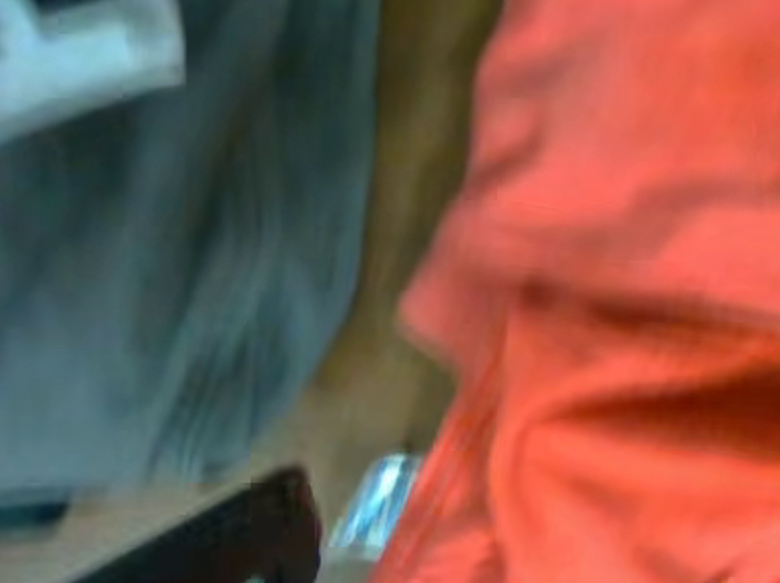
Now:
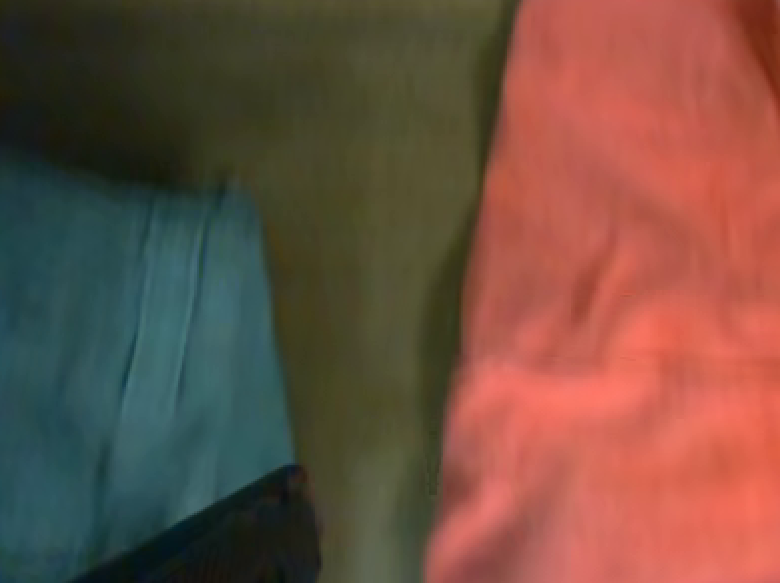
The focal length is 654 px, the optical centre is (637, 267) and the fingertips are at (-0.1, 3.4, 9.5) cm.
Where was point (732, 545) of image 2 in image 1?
[753, 134]
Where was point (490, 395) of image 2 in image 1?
out of view
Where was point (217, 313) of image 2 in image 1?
out of view
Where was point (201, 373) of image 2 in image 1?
out of view
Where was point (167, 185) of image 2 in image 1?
out of view
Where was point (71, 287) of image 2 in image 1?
out of view
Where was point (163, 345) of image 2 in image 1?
out of view
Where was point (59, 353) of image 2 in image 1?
out of view
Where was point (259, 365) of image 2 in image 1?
out of view
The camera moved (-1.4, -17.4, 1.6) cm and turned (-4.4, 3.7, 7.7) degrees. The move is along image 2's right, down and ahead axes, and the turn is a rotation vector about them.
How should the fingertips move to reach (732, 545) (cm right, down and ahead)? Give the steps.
Same point in image 1: (753, 134)
Lens distortion: small
Without the rotation = (753, 134) rotated by (4.4, -3.7, -7.7) degrees = (689, 70)
Parallax in y = 70 − 545 = -475 px
Pixels from centre = 70 − 267 = -197 px
Depth = (focal length × move down − pixels from centre × move ahead) / parallax = (654 × (-17.4) − (-197) × 1.6) / (-475) = (-11379.6 − (-315.2)) / (-475) = -11064.4 / (-475) = 23.3 cm
Right of the camera = (x − centre x) × depth / focal length = (732 − 637) × 23.3 / 654 = 3.4 cm
Down from the camera = (y − centre y) × depth / focal length = (545 − 267) × 23.3 / 654 = 9.9 cm
From the fingertips = (right, down, depth) − fingertips = (3.4, 9.9, 23.3) − (-0.1, 3.4, 9.5) = (3.5, 6.5, 13.8) cm
If I closed now, would that point be between the fingertips? no
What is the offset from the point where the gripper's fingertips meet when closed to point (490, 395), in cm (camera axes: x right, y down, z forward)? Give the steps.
Same point in image 1: out of view, so can't triangulate
Estimated depth ≈ 21.7 cm
Right of the camera = (x − centre x) × depth / focal length = (490 − 637) × 21.7 / 654 = -4.9 cm
Down from the camera = (y − centre y) × depth / focal length = (395 − 267) × 21.7 / 654 = 4.2 cm
From the fingertips = (right, down, depth) − fingertips = (-4.9, 4.2, 21.7) − (-0.1, 3.4, 9.5) = (-4.8, 0.8, 12.2) cm
If I closed now, would that point be between the fingertips? no
